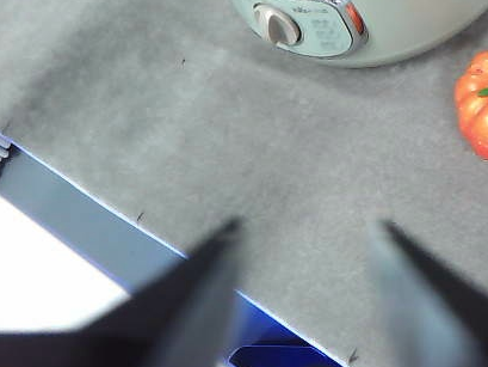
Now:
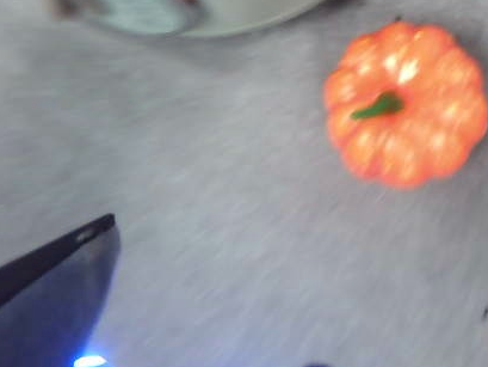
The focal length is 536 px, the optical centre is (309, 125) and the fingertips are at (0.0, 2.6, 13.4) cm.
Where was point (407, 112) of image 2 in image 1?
out of view
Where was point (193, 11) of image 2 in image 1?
[358, 36]
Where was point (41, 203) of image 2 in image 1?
[227, 192]
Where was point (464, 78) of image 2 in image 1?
out of view
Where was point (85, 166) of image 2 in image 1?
[262, 165]
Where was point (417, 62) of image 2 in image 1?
out of view
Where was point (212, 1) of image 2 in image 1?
[372, 29]
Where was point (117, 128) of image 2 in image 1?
[288, 138]
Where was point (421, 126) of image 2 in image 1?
out of view
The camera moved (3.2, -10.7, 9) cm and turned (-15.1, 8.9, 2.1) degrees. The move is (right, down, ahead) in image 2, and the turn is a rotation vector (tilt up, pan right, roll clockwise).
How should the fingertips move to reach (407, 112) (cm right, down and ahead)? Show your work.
Match in image 1: out of view, so can't triangulate
Depth by eye ≈ 25.6 cm
Right of the camera = (x - centre x) × depth / focal length = (407 - 309) × 25.6 / 536 = 4.7 cm
Down from the camera = (y - centre y) × depth / focal length = (112 - 125) × 25.6 / 536 = -0.6 cm
From the fingertips = (right, down, depth) - fingertips = (4.7, -0.6, 25.6) - (0.0, 2.6, 13.4) = (4.7, -3.2, 12.2) cm
Is that point where the fingertips would close? no
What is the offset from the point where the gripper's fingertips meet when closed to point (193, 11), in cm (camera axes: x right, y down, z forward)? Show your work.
Match in image 1: (358, 36)
Lens distortion: small
Without the rotation = (358, 36) rotated by (15.1, -8.9, -2.1) degrees = (268, -120)
Parallax in y = -120 - 11 = -131 px
Pixels from centre = -120 - 125 = -245 px
Depth = (focal length × move down - pixels from centre × move ahead) / parallax = (536 × (-10.7) - (-245) × 9) / (-131) = (-5735.2 - (-2205)) / (-131) = -3530.2 / (-131) = 26.9 cm
Right of the camera = (x - centre x) × depth / focal length = (193 - 309) × 26.9 / 536 = -5.8 cm
Down from the camera = (y - centre y) × depth / focal length = (11 - 125) × 26.9 / 536 = -5.7 cm
From the fingertips = (right, down, depth) - fingertips = (-5.8, -5.7, 26.9) - (0.0, 2.6, 13.4) = (-5.8, -8.3, 13.5) cm
Is that point where the fingertips would close? no
